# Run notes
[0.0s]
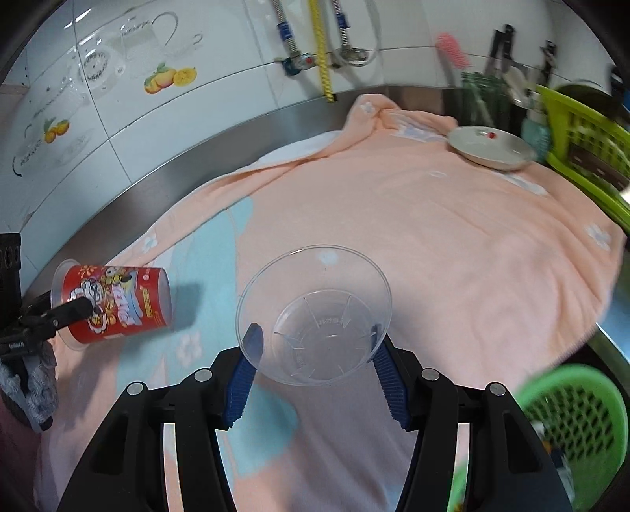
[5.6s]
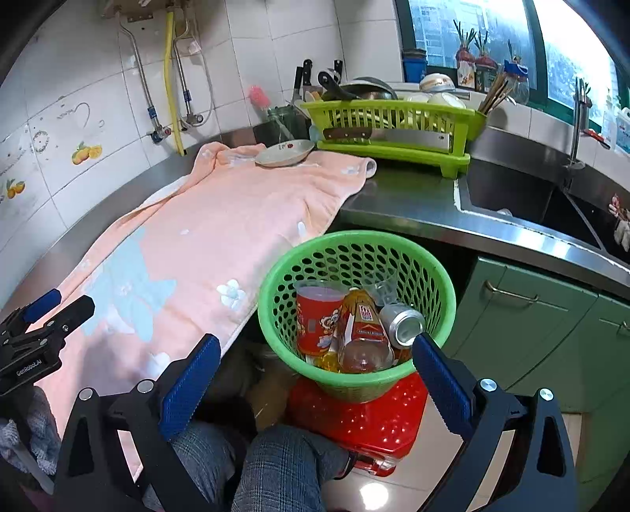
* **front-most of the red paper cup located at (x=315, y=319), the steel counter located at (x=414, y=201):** the red paper cup
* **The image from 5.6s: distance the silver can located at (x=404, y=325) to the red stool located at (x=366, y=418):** 214 mm
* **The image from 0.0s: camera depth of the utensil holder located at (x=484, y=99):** 340 mm
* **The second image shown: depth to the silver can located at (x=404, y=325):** 335 mm
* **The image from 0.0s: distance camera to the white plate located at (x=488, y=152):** 323 mm
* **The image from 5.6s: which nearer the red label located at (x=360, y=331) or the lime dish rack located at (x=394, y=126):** the red label
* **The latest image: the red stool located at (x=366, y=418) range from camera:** 394 mm
